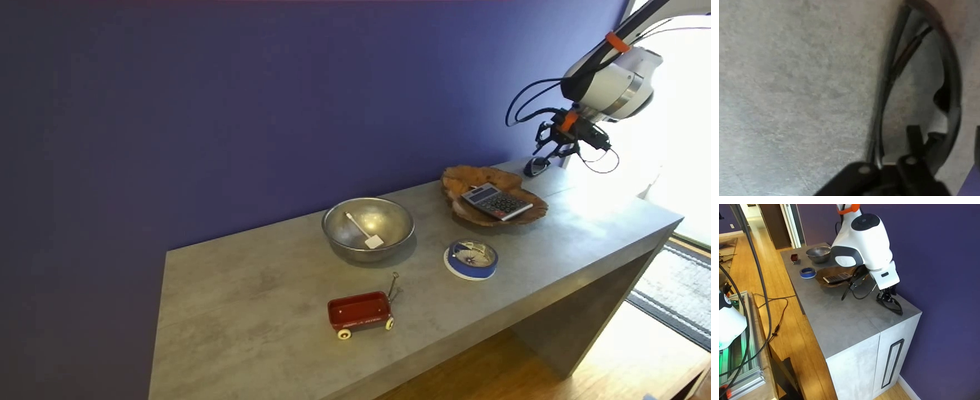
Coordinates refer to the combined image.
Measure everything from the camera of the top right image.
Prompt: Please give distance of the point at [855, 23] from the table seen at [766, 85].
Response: Around 0.057 m.

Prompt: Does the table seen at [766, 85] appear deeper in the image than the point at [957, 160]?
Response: nope

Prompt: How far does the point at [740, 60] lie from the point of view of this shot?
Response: Its depth is about 0.163 m.

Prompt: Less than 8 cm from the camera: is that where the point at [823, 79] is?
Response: nope

